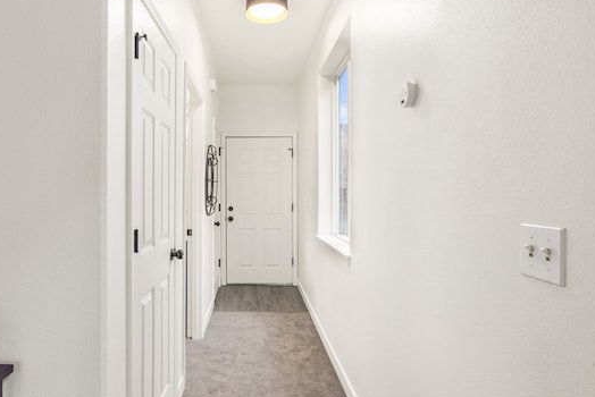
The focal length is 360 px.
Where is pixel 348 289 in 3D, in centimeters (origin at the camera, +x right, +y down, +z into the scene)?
(30, 56, 226)

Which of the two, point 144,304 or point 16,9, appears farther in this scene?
point 144,304

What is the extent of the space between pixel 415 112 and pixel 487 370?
2.69ft

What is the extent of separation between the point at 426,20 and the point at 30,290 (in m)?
1.52

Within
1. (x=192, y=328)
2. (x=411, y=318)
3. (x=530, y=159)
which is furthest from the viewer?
(x=192, y=328)

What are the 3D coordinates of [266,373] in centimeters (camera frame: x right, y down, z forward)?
(-21, 117, 245)

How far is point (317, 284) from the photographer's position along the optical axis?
3.34 meters

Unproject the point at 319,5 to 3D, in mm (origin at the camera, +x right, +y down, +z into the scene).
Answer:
(165, -1491, 2782)

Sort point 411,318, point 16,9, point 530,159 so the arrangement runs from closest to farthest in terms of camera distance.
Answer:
point 530,159
point 16,9
point 411,318

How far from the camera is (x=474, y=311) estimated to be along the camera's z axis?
3.22 feet

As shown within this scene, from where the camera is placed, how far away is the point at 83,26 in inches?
41.5

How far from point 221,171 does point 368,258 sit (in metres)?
3.16

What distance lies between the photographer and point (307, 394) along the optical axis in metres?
2.24

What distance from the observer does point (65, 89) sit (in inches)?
41.8

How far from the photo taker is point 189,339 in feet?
9.65

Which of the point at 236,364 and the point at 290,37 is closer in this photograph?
the point at 236,364

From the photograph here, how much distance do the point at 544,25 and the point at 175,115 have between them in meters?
1.68

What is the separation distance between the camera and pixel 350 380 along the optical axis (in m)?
2.18

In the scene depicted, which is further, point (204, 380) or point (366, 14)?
point (204, 380)

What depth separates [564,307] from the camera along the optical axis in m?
0.71

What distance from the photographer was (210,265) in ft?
12.1

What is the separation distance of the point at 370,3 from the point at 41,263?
1775 mm

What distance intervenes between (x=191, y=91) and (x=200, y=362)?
1.96m
